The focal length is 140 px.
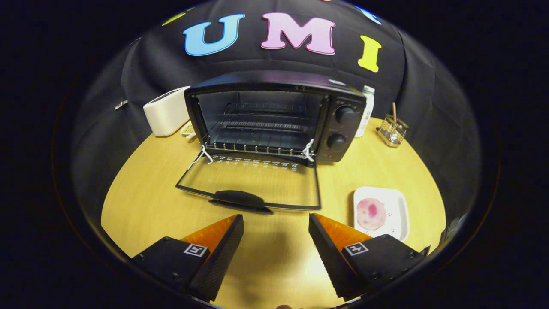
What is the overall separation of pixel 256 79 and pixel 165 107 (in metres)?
0.370

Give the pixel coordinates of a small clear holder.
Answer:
(392,128)

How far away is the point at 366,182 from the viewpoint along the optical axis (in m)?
0.287

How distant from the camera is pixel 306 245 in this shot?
0.189m

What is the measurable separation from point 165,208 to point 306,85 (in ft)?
1.298

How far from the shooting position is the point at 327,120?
0.233 meters

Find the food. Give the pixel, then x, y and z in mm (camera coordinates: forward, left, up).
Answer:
(371,213), at (219, -189, -125)

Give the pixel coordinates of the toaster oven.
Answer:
(274, 116)

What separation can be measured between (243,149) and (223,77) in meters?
0.199

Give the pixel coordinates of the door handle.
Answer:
(240, 199)

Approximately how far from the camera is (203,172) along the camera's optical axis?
306 millimetres

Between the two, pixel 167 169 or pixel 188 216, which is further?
pixel 167 169

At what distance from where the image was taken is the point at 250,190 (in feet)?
0.905

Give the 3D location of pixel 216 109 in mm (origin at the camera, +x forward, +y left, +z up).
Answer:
(303, 152, 143)

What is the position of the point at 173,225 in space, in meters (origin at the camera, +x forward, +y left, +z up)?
(0.196, 0.214, -0.155)

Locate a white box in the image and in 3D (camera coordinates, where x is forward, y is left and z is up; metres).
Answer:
(165,111), at (0.337, 0.386, 0.190)

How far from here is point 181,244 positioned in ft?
0.205

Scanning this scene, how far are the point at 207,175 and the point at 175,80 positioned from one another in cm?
65.7

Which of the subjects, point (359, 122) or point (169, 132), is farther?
point (169, 132)

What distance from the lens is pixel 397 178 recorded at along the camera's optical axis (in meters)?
0.283

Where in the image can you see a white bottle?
[366,109]

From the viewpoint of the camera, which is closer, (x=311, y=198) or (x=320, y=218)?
(x=320, y=218)

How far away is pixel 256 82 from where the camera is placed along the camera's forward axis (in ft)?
0.618
